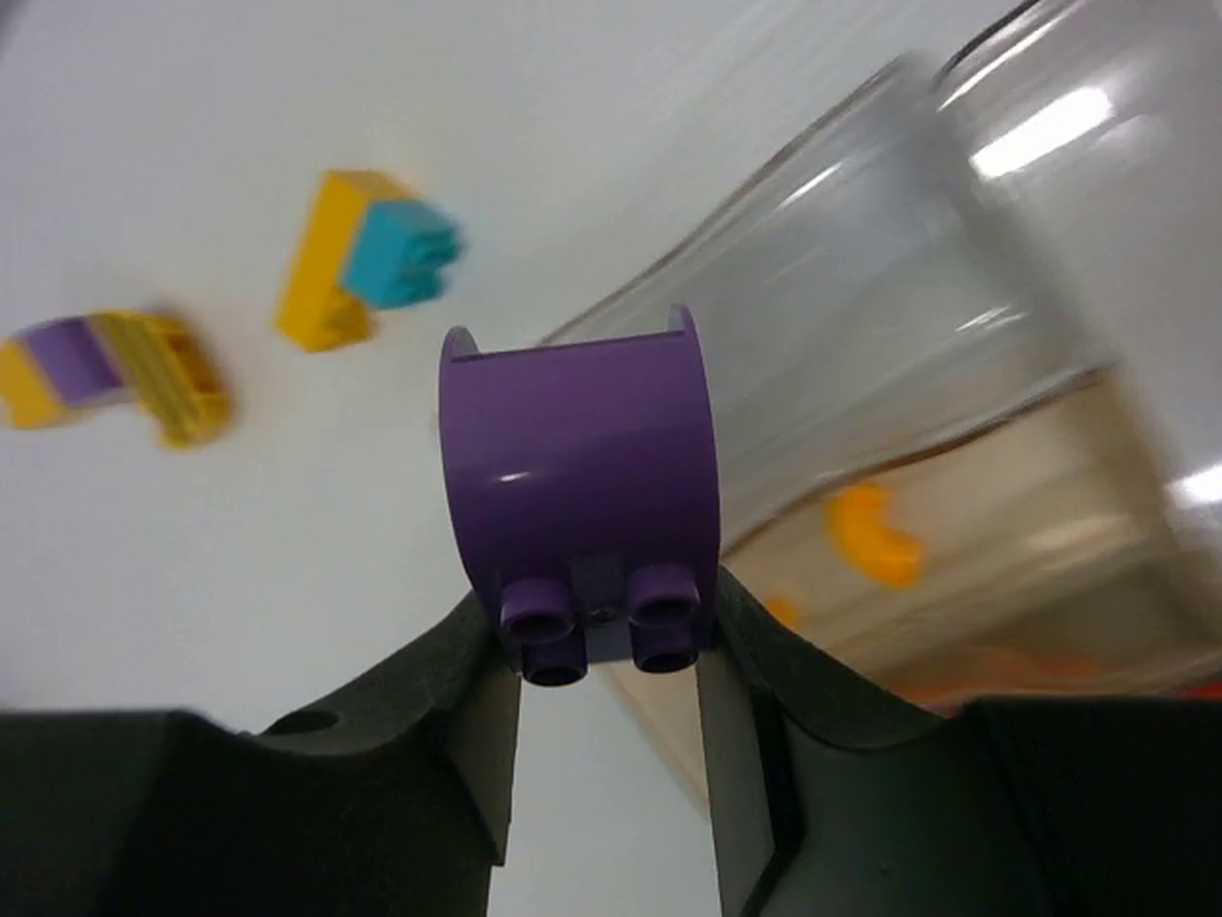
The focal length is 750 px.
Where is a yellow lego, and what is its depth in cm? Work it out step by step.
Pixel: (319, 316)
Endpoints: (314, 351), (371, 170)
Span in pixels = √((371 − 314)² + (351 − 170)²) = 190 px
Physical span ≈ 6.7 cm
Distance = focal length × physical span / span in pixels = 750 × 6.7 / 190 = 26.4 cm
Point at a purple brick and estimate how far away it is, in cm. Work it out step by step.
Pixel: (65, 348)
Endpoints: (51, 324), (95, 400)
Span in pixels = √((95 − 51)² + (400 − 324)²) = 88 px
Physical span ≈ 3.2 cm
Distance = focal length × physical span / span in pixels = 750 × 3.2 / 88 = 27.3 cm
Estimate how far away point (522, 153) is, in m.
0.256
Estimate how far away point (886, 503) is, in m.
0.251
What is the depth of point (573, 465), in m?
0.097
